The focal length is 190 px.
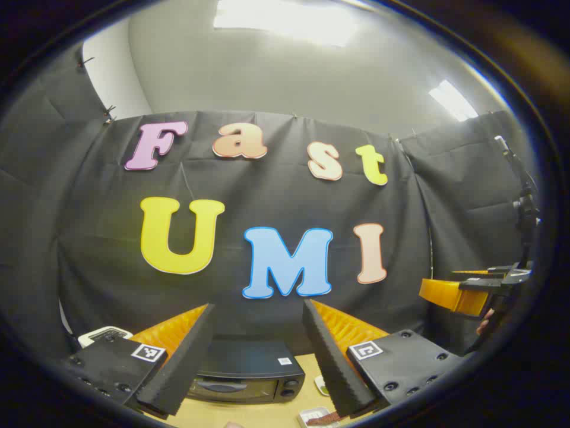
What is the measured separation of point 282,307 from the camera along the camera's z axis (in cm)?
64.9

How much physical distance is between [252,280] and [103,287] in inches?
26.43

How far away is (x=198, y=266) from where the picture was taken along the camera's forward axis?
61.1cm

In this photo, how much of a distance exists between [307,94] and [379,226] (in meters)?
1.911

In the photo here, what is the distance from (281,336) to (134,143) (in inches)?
48.43

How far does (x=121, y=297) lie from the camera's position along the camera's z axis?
18.90 inches

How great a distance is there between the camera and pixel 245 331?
0.587 metres

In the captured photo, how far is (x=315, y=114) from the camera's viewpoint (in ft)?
6.765

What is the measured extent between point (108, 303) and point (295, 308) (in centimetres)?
80.9

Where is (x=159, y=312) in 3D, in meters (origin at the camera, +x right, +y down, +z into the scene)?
(-0.467, 0.435, 0.518)

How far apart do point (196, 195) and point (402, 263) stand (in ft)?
3.372

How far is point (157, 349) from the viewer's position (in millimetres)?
53

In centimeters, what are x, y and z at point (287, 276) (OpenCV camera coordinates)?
(1.3, 26.4, 68.1)

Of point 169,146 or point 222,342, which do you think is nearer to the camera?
point 222,342

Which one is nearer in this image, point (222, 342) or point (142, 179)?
point (222, 342)

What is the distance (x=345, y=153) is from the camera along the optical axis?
947 mm

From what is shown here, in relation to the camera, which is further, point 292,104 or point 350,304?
point 292,104

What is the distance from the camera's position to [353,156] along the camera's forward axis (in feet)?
3.127

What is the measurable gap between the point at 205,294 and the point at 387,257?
2.701 ft

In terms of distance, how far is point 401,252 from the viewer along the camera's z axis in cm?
81.5

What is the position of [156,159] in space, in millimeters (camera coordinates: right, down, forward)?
(-573, -291, 687)
